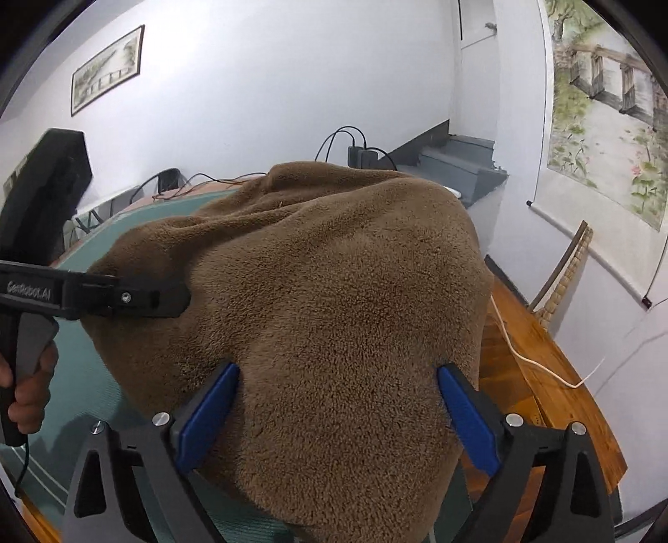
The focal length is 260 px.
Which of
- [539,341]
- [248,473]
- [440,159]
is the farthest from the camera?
[440,159]

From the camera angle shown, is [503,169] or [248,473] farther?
[503,169]

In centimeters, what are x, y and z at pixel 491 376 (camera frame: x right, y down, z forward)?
(12.4, 6.7, 17.3)

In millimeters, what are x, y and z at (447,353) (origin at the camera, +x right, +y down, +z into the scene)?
(52, 28, 112)

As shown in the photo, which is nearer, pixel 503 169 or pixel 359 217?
pixel 359 217

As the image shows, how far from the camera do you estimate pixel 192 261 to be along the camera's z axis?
0.145 m

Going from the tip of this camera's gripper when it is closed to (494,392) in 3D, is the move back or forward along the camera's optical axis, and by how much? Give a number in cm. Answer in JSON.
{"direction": "forward", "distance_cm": 3.1}

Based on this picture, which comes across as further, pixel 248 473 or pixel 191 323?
pixel 191 323

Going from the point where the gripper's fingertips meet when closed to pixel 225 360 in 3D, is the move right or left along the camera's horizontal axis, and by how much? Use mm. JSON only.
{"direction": "left", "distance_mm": 54}

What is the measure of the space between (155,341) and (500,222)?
5.319 feet

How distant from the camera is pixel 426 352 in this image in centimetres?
11.1

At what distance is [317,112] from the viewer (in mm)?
1652

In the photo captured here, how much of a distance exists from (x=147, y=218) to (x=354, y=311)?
65.8 cm

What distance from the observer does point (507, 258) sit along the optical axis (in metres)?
1.215

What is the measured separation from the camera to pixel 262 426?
90 mm

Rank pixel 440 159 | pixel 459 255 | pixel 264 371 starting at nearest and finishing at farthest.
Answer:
pixel 264 371, pixel 459 255, pixel 440 159

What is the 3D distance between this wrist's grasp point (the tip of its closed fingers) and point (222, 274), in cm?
8.2

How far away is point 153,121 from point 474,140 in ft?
8.794

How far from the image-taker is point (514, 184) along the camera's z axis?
3.461 feet

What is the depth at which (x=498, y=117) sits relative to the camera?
104.0cm

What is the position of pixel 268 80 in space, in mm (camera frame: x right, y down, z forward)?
(-548, -1683, 1444)

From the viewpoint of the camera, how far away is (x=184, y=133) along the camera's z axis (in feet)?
5.318

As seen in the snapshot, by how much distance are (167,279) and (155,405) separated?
0.076 meters

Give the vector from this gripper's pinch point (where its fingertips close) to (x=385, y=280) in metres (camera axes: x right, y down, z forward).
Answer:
(0.023, -0.044, 0.000)

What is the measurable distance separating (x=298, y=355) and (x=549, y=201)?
1.266 meters

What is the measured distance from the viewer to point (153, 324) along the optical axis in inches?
4.70

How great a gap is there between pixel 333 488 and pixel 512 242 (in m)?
1.477
